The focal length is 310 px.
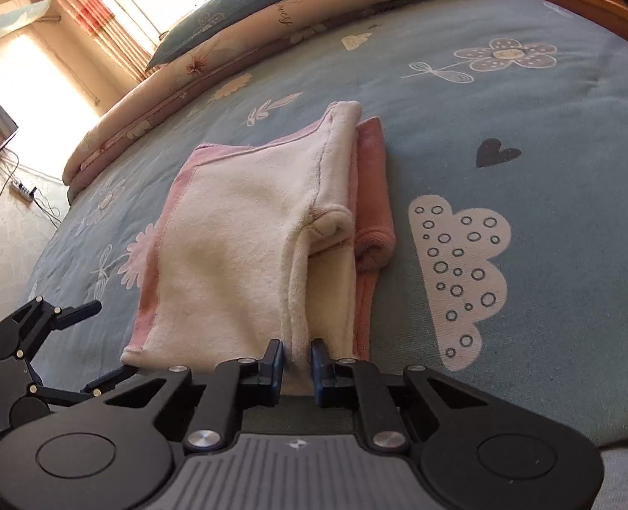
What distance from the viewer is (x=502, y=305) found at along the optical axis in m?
0.16

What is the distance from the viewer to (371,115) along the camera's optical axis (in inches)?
13.25

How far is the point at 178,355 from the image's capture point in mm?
179

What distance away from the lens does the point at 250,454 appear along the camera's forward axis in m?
0.05

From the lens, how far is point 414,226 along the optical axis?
0.22 metres

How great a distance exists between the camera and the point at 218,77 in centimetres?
89.5

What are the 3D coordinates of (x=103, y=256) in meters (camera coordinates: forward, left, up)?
(0.485, 0.386, 0.003)

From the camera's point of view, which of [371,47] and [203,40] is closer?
[371,47]

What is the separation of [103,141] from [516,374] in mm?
1497

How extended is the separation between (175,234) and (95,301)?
133 millimetres

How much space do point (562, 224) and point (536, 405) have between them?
11.7 centimetres

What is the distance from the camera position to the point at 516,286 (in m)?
0.16

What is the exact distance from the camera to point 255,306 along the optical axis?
6.69 inches

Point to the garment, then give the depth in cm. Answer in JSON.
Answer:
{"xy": [233, 255], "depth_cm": 19.7}

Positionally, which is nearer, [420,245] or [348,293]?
[348,293]

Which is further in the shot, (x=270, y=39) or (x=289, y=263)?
(x=270, y=39)

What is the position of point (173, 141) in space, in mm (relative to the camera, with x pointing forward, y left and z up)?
(694, 344, 288)

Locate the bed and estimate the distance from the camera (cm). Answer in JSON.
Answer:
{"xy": [540, 125], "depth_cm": 21.3}

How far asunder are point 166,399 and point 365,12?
41.03 inches
